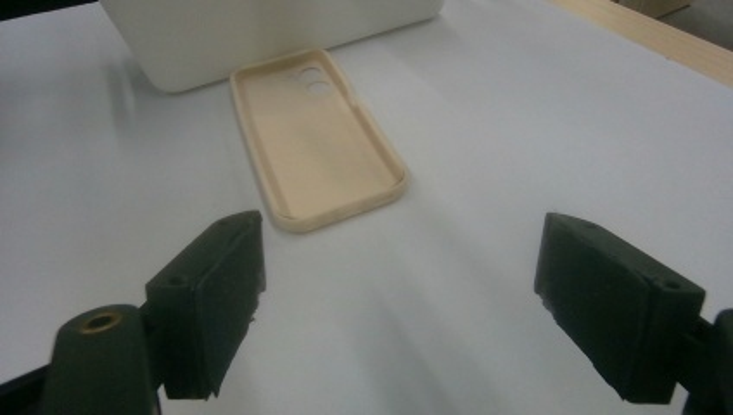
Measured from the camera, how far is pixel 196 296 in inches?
2.53

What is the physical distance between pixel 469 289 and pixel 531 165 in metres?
0.098

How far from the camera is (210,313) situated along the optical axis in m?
0.069

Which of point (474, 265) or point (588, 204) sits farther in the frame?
point (588, 204)

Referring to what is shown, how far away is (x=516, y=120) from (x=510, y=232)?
0.096 metres

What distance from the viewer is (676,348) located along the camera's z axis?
2.64 inches

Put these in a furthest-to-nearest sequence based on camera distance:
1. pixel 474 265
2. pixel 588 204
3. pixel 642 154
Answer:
pixel 642 154 > pixel 588 204 > pixel 474 265

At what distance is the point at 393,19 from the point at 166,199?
9.38 inches

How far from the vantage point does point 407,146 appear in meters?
0.249

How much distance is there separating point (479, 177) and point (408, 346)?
4.44 inches

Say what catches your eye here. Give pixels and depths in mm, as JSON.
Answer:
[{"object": "white block", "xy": [260, 33], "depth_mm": 285}, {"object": "beige case", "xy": [315, 137], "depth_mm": 256}]

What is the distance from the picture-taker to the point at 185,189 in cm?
23.3

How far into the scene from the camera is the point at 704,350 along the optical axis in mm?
62

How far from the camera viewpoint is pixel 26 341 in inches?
7.02

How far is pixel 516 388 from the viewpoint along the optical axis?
6.18 inches

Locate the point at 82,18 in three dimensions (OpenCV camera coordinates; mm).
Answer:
(-288, -192, 379)

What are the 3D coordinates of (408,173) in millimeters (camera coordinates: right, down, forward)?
(27, -21, 234)

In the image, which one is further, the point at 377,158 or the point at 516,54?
the point at 516,54
